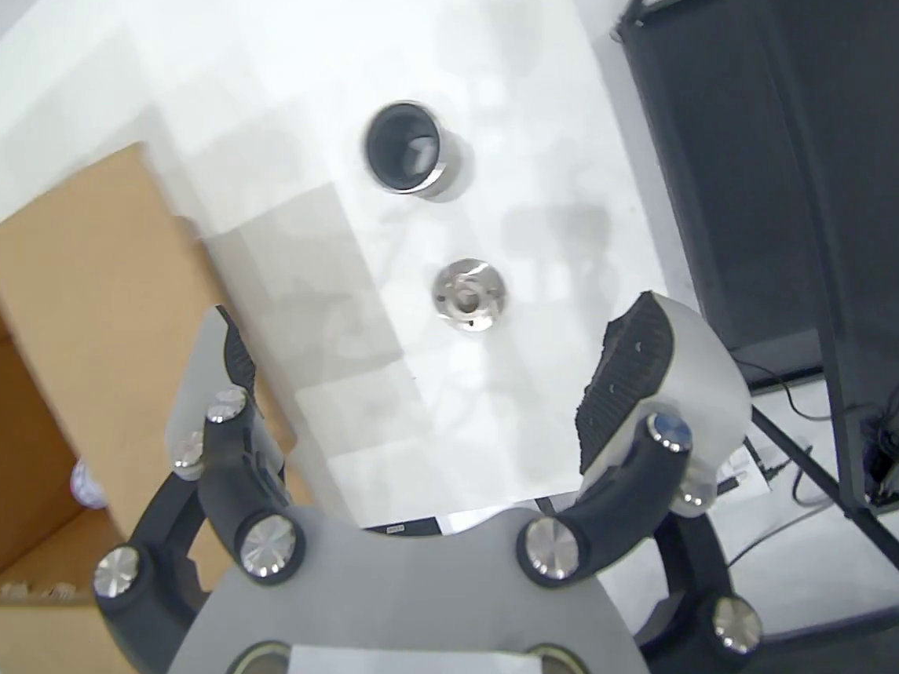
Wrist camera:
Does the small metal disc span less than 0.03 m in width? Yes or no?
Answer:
no
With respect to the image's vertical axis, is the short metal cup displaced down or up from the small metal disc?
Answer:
up
